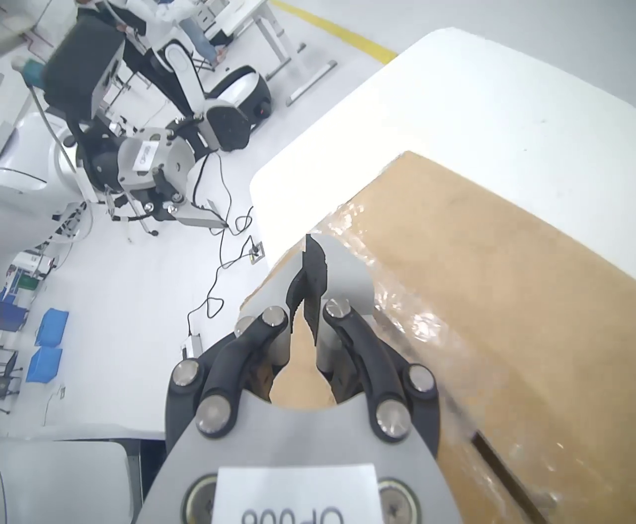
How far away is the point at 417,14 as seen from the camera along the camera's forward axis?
152.9 centimetres

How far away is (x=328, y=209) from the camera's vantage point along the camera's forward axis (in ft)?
1.54

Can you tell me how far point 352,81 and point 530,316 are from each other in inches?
75.71

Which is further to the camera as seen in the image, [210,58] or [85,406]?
[210,58]

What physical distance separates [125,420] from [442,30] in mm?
2499

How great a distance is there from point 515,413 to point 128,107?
5321 mm

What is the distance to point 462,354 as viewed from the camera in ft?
0.45

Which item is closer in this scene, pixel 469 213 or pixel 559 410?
pixel 559 410

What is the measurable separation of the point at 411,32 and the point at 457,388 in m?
2.14

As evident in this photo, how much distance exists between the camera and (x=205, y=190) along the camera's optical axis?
6.650 ft

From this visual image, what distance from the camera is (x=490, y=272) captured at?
0.15 metres

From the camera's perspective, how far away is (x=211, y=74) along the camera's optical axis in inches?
121.70

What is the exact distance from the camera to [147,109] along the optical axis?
11.913ft

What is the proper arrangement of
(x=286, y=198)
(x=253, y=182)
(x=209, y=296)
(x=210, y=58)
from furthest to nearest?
(x=210, y=58) > (x=209, y=296) > (x=253, y=182) > (x=286, y=198)

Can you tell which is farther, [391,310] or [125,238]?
[125,238]

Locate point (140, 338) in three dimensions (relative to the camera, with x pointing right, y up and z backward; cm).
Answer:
(-127.1, -64.7, -173.4)

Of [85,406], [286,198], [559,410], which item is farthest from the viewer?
[85,406]

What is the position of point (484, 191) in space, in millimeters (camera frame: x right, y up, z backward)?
(126, 44, -168)

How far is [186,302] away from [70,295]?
243.6cm

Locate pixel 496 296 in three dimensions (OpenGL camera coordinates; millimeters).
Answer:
(113, -28, -140)

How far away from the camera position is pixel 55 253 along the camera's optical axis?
3.50 metres

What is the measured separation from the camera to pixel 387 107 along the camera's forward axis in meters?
0.49

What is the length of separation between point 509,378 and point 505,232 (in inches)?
3.50
